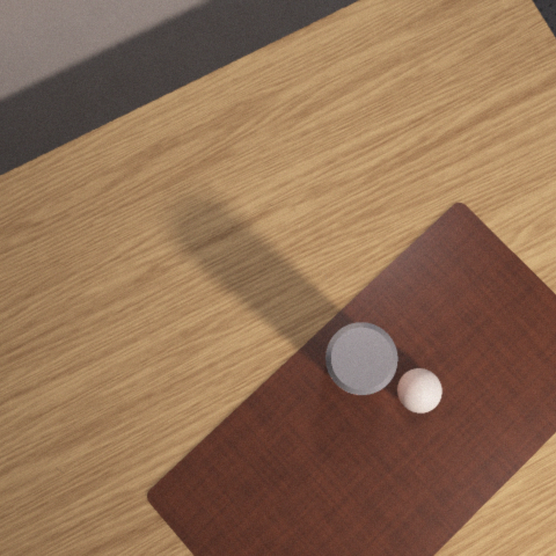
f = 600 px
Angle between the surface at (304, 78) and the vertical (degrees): 90
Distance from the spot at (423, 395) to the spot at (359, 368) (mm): 114
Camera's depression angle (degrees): 80
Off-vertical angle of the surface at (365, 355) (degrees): 90
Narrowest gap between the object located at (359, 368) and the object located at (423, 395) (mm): 17
